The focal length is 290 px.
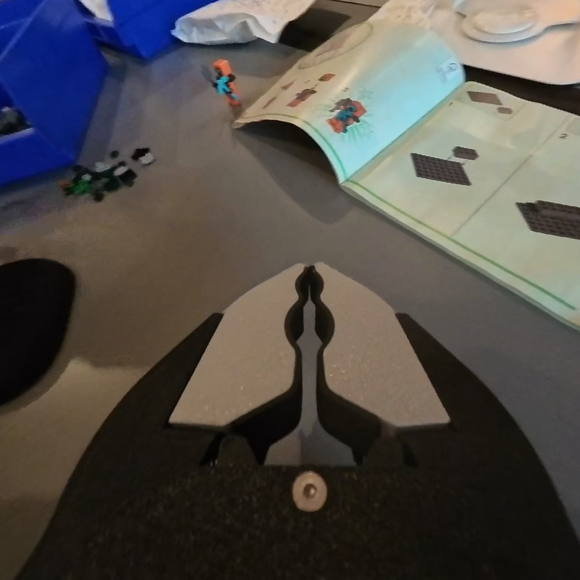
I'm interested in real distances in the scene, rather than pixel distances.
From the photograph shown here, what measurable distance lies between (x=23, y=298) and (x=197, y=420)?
26.9 cm

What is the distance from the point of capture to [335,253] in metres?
0.222

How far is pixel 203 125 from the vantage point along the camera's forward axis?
0.356m

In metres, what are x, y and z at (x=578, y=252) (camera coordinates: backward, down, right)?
(-0.174, -0.024, 0.184)

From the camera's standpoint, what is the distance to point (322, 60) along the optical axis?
0.970ft

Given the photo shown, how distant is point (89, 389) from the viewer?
217mm

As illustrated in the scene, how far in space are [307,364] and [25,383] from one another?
0.674 feet

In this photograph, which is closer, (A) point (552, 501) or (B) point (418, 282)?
(A) point (552, 501)

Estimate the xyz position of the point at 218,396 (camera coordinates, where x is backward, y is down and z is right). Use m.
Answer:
(-0.071, 0.025, -0.017)

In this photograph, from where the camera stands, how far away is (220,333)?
0.090m

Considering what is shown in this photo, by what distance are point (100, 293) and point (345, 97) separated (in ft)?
0.871

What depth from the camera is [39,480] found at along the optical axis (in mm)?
194

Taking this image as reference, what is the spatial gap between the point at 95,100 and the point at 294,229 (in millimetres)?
415

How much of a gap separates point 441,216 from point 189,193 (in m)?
0.233

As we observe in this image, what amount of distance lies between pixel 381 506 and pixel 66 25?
615mm

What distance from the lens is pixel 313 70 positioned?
0.940 ft

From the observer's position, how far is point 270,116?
0.263 meters

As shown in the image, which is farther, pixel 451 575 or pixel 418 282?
pixel 418 282

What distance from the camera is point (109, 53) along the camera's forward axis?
539 mm

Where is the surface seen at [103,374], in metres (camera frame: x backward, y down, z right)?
(-0.220, 0.060, -0.132)

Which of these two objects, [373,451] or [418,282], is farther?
[418,282]
